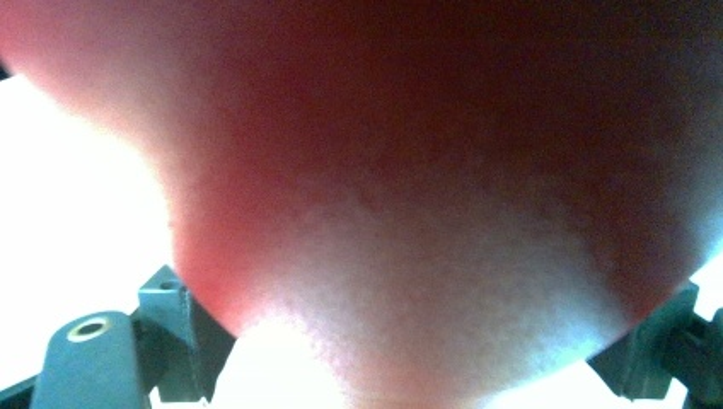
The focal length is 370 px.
Give the depth of the surface at (29, 140) relative to the camera.
27.0cm

